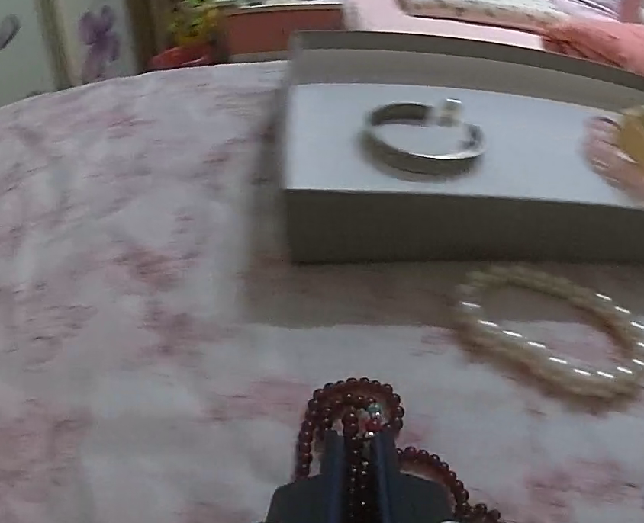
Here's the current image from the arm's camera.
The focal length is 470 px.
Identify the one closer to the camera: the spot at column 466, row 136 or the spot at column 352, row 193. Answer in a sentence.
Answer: Comparing the spot at column 466, row 136 and the spot at column 352, row 193, the smaller distance from the camera belongs to the spot at column 352, row 193.
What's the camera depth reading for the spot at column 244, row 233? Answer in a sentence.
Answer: Measured from the camera, the spot at column 244, row 233 is 0.197m away.
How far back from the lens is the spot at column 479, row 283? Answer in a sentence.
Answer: From where the picture was taken, the spot at column 479, row 283 is about 0.170m away.
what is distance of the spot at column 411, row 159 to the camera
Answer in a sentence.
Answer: The spot at column 411, row 159 sits 0.225m from the camera.
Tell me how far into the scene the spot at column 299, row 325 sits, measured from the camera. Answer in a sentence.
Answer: The spot at column 299, row 325 appears at a camera distance of 0.161m.
